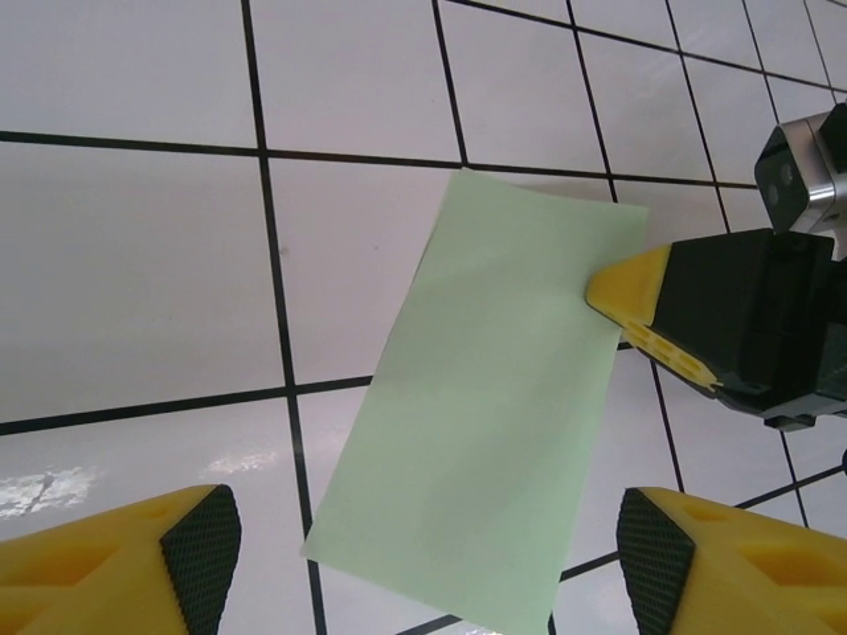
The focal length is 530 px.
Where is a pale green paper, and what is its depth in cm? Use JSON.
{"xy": [451, 502], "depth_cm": 22.2}
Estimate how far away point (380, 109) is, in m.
0.249
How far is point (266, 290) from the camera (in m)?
0.207
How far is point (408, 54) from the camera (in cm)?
26.3
